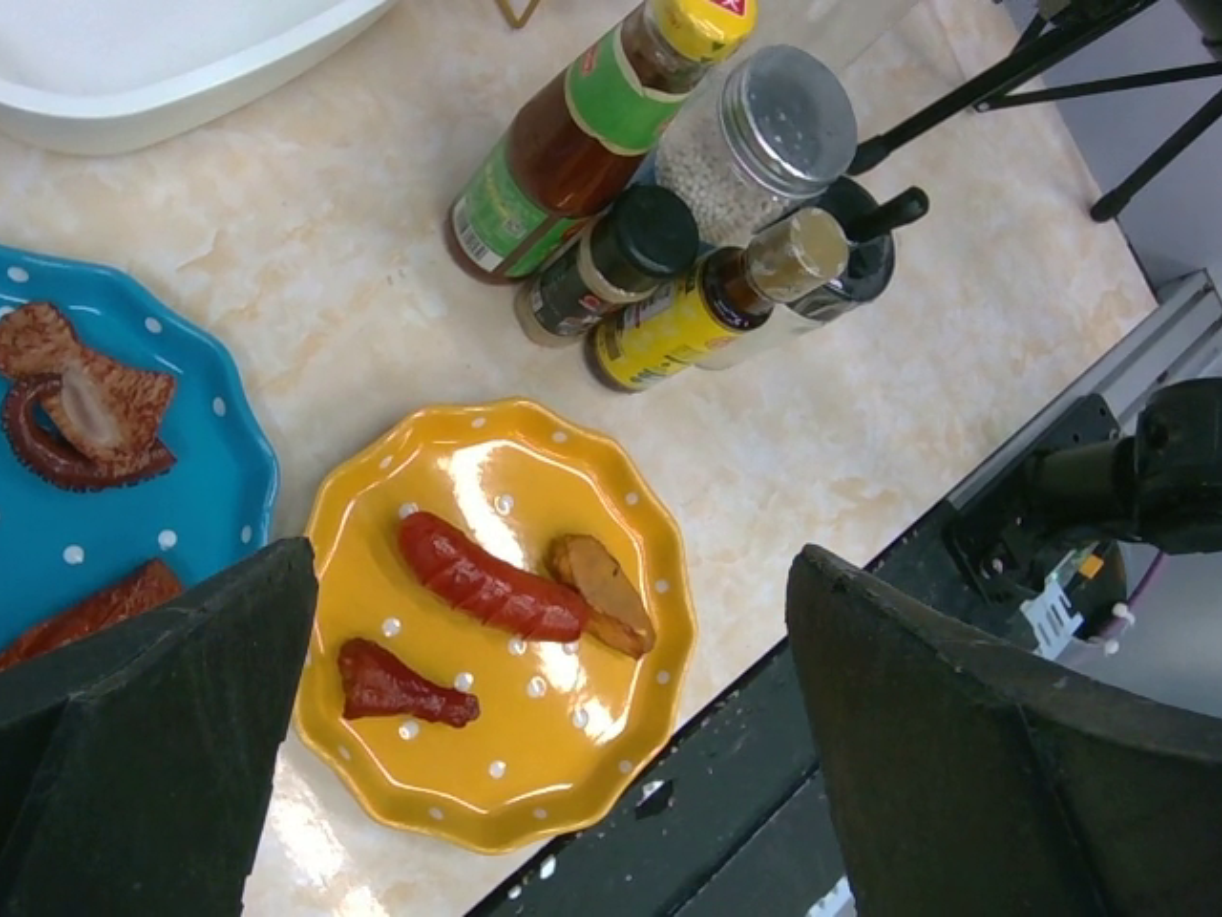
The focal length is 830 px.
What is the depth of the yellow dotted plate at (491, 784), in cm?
36.3
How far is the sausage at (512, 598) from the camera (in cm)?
36.6
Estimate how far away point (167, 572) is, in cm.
31.4
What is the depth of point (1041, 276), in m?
0.604
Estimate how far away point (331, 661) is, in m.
0.342
